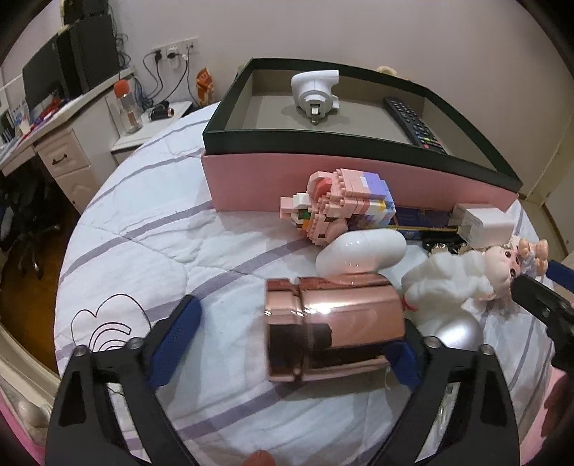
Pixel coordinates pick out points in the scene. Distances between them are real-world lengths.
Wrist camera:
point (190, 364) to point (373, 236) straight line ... 10.8 cm.
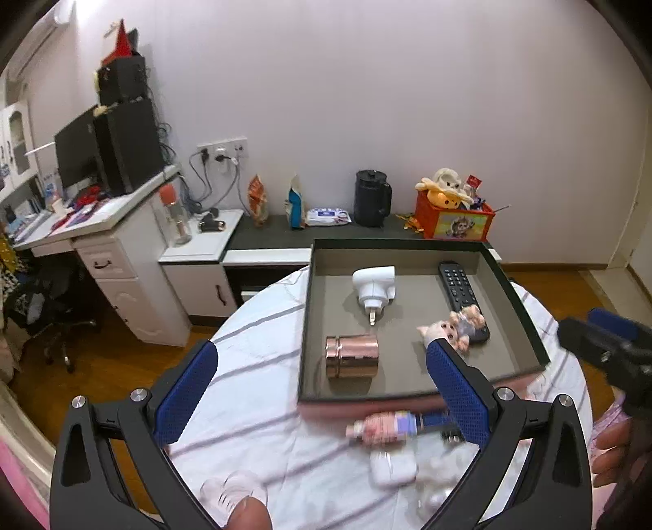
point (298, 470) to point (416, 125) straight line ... 117.8 cm.
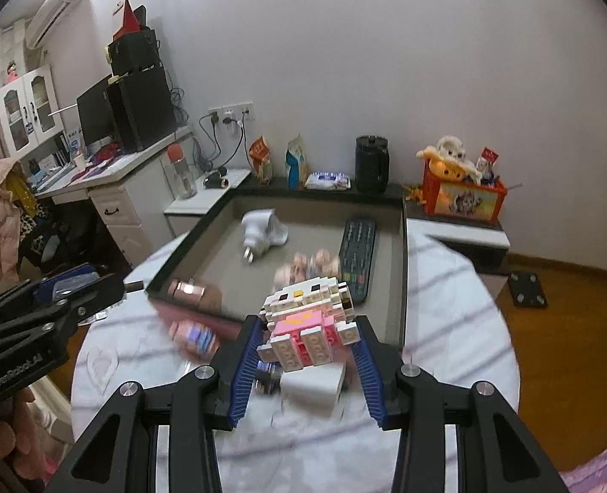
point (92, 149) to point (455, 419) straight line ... 221.0 cm.
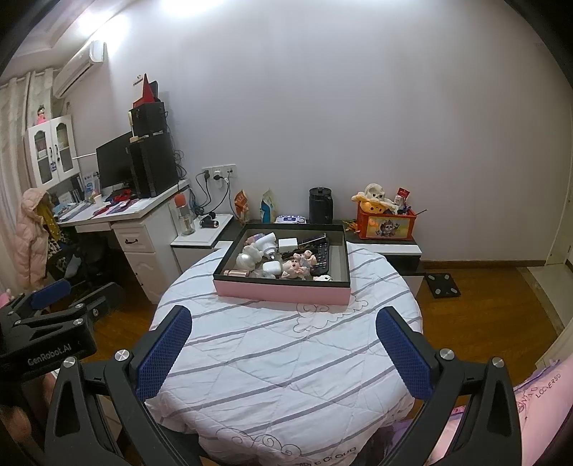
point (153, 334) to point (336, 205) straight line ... 139.3 cm.
